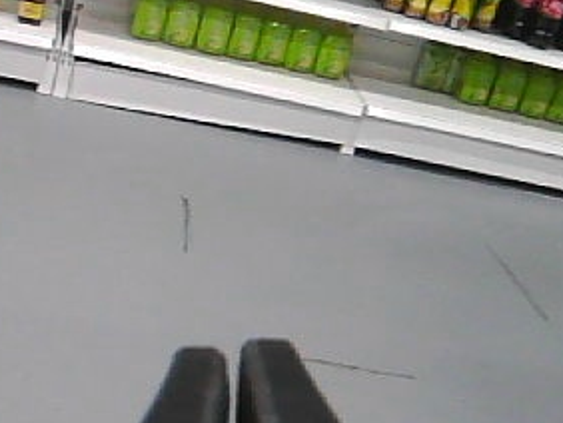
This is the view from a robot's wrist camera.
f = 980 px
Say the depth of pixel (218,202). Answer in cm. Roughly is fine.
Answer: 243 cm
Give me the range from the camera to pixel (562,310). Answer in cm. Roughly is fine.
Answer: 243 cm
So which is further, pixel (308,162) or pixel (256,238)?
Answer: Pixel (308,162)
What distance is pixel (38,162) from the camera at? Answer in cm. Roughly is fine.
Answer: 237 cm
